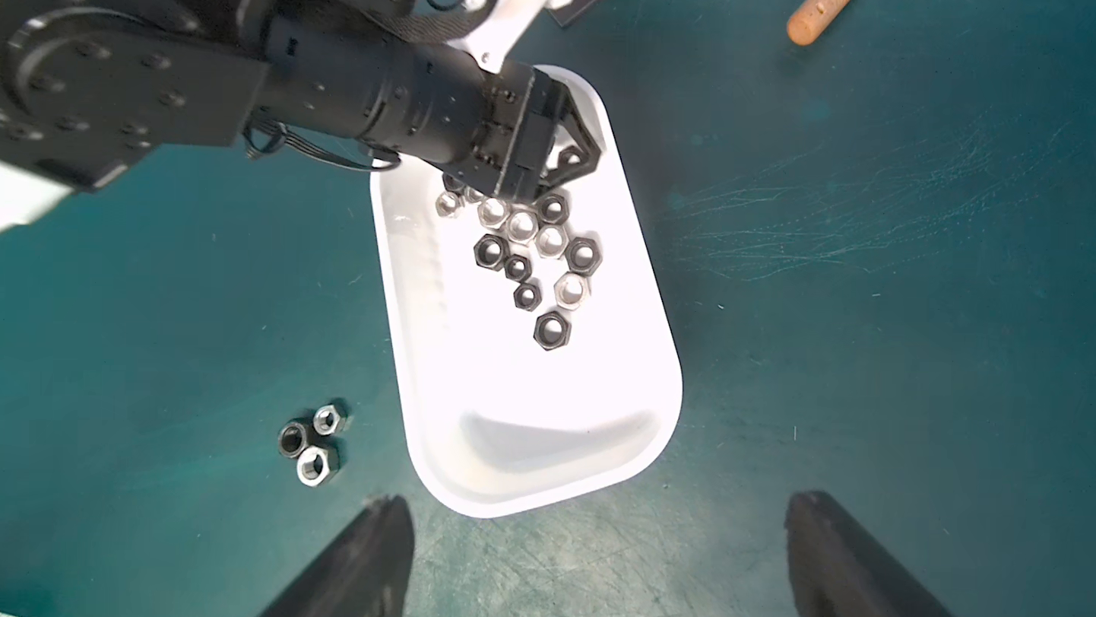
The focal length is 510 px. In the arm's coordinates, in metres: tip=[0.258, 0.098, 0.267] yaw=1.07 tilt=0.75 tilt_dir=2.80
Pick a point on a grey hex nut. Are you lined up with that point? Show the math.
Grey hex nut: at (581, 253)
Going straight down, the gripper lands at: (640, 456)
Gap right in the image ≈ -0.044 m
Gap up in the image ≈ 0.125 m
Image right, in the arm's axes = (cos(yaw), sin(yaw)) = (cos(1.07), sin(1.07)) = (0.480, 0.877)
Image up, in the arm's axes = (-sin(yaw), cos(yaw)) = (-0.877, 0.480)
Move = gap right × image right + gap up × image up = -0.044 × (0.480, 0.877) + 0.125 × (-0.877, 0.480) = (-0.131, 0.021) m
New position = tip + move = (0.258, 0.098) + (-0.131, 0.021) = (0.127, 0.119) m
Length of the move = √((-0.131)² + 0.021²) = 0.133 m
Lined up (within 0.02 m)? 0.133 ≥ 0.02, so no
